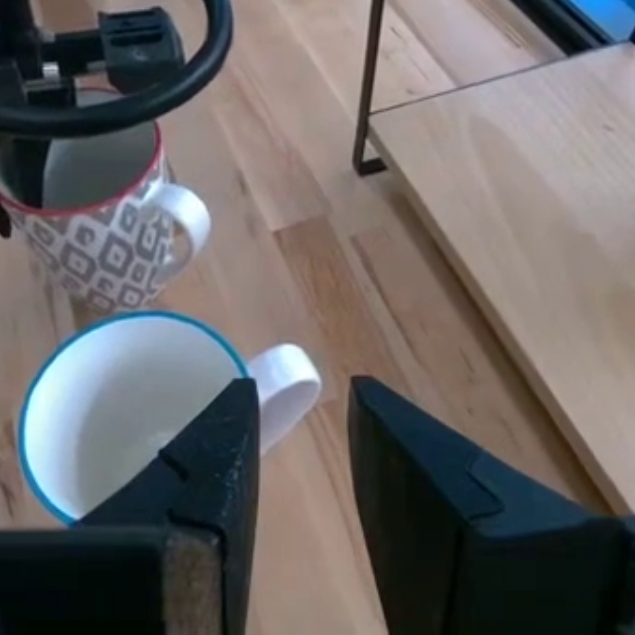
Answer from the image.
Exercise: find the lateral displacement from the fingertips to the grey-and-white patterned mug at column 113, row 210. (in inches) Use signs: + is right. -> -2.7
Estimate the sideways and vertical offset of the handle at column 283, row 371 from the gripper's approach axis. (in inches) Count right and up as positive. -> 0.1, -2.1
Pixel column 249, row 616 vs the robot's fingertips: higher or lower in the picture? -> lower
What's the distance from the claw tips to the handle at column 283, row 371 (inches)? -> 5.0
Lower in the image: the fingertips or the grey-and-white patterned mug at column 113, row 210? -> the fingertips
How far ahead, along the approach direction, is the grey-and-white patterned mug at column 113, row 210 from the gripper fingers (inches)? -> 6.5
